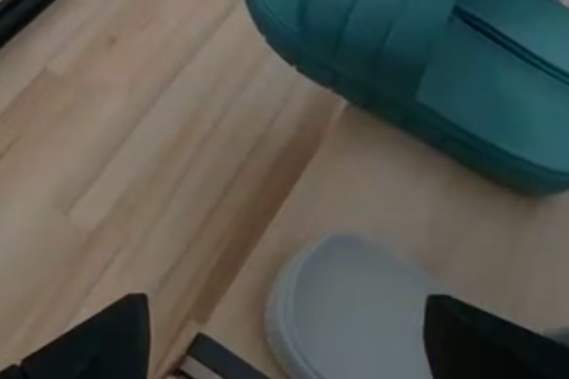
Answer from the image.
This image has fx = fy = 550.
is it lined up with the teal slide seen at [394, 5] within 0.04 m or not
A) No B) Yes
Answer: A) No
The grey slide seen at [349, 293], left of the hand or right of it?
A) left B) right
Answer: B) right
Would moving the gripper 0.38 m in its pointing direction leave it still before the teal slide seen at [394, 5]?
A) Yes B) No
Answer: B) No
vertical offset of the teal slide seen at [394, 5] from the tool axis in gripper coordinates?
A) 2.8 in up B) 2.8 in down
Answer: A) 2.8 in up
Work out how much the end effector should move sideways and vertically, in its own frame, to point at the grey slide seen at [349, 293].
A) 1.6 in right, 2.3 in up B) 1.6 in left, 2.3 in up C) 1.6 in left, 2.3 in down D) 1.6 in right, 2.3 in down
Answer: D) 1.6 in right, 2.3 in down
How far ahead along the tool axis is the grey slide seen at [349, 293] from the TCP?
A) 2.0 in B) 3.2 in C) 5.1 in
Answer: C) 5.1 in
